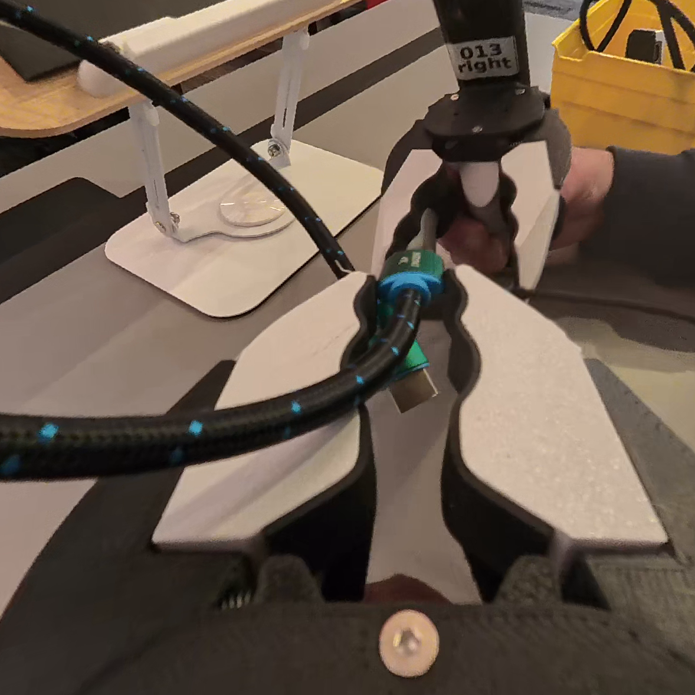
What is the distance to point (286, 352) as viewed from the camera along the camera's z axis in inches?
3.85

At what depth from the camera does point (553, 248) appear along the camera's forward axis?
34.0 cm

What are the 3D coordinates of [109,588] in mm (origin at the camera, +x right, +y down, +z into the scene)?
(-28, 29, 65)

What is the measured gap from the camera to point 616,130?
409 millimetres

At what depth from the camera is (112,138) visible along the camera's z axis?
0.56 metres

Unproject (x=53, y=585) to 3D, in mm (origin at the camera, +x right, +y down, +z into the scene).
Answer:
(-35, 28, 66)

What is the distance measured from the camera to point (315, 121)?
54.5 centimetres

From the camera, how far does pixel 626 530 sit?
61 millimetres

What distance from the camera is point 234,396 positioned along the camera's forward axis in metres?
0.09

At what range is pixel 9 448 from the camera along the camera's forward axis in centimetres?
5.1

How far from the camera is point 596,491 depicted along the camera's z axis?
66 millimetres

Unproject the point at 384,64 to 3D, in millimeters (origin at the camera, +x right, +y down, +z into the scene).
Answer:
(56, -395, 630)
